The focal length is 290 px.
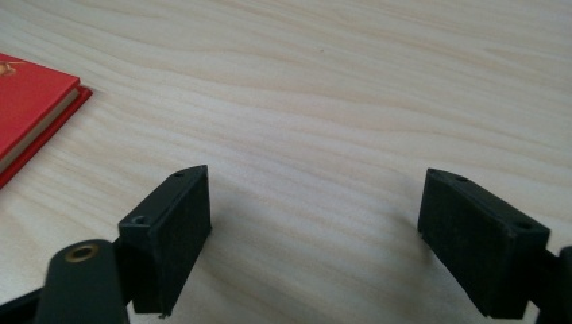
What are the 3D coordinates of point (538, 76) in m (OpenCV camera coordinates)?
(0.126, -0.043, 0.145)

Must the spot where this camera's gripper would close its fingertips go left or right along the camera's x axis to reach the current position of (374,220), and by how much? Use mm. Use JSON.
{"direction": "right", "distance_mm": 23}

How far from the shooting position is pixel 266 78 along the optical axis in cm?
14.0

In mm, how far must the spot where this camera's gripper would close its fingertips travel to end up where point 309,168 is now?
6

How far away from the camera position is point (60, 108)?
4.76 inches

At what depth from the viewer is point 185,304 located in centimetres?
9.1

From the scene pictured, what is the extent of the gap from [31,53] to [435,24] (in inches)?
8.38

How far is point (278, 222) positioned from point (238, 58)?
0.087m

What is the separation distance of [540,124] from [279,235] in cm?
12.6

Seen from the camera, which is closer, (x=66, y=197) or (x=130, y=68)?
(x=66, y=197)

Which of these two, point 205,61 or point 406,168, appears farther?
point 205,61

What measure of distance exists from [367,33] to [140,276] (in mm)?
155

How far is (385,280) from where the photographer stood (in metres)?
0.096

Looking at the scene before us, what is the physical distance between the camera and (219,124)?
0.412 ft

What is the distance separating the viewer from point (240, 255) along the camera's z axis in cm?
9.9

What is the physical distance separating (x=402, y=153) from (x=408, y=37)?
0.077 meters

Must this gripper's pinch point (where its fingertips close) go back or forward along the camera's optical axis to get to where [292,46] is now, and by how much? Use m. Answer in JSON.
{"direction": "forward", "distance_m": 0.040}

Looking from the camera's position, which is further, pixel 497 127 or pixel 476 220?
pixel 497 127

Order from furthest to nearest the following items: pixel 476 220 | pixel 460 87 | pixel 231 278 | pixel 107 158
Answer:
pixel 460 87 → pixel 107 158 → pixel 231 278 → pixel 476 220

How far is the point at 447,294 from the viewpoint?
0.308 feet

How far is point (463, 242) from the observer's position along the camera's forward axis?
0.071m

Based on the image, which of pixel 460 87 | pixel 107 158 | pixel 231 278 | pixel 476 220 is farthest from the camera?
pixel 460 87

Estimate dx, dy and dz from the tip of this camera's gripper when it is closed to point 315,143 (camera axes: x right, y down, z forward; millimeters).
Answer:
(3, -14, 10)

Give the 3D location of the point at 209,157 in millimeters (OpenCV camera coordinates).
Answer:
(-30, -2, 118)

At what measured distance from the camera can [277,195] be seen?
110mm

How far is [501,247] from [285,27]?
14.2 centimetres

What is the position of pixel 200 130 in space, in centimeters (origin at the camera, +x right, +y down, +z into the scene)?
(-3.6, -1.3, 12.4)
